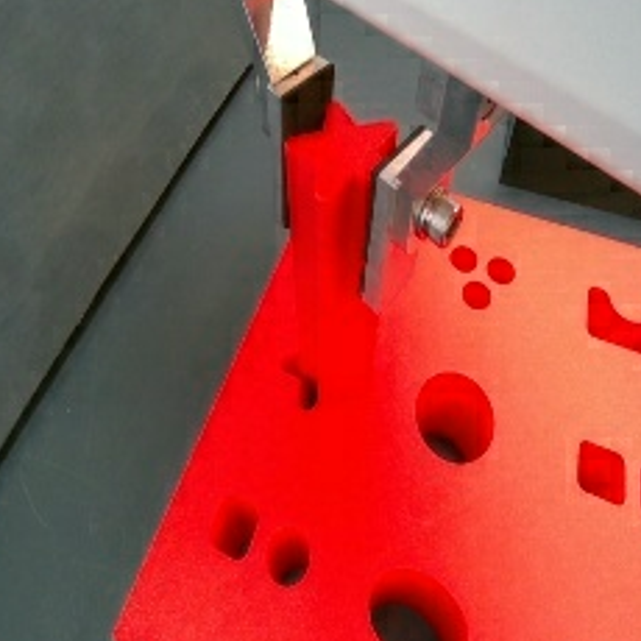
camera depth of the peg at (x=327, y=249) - 135 millimetres
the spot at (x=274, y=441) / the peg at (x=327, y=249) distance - 91 millimetres
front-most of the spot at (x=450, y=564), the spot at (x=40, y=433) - the spot at (x=450, y=564)
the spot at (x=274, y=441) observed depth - 200 millimetres
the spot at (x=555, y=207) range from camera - 330 millimetres
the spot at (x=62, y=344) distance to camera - 284 millimetres
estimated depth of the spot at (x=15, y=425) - 267 millimetres
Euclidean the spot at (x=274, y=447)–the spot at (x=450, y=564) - 83 millimetres
